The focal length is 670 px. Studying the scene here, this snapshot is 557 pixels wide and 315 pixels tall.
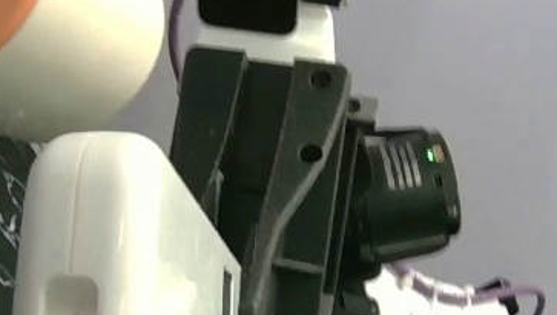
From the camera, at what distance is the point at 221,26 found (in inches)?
11.11

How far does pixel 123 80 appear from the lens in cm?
61.7

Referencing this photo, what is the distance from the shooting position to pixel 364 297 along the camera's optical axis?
395 millimetres

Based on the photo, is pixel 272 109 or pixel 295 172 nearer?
pixel 295 172

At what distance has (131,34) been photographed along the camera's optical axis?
60.4 centimetres

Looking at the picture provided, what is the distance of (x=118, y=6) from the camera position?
22.98 inches

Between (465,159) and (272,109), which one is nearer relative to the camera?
(272,109)

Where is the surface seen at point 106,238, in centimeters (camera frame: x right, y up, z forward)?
(-1.8, -0.9, 7.1)

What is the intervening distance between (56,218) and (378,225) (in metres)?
0.26

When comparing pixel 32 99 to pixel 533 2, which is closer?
pixel 32 99

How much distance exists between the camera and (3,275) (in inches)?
25.88

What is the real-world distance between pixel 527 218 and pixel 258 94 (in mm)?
630

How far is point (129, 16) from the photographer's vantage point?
1.966 feet

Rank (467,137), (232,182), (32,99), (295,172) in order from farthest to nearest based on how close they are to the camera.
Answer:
1. (467,137)
2. (32,99)
3. (232,182)
4. (295,172)

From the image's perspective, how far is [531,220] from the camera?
31.36 inches

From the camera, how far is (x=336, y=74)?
0.25 m

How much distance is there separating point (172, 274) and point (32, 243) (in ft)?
0.06

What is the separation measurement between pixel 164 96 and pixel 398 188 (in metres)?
0.55

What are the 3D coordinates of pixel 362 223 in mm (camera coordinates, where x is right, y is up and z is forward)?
(41, -33, 324)

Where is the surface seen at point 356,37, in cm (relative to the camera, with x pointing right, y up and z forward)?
(8.7, 13.1, 76.1)

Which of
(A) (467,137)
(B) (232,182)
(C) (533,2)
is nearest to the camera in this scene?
(B) (232,182)

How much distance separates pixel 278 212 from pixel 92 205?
0.446 feet

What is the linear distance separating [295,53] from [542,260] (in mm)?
647
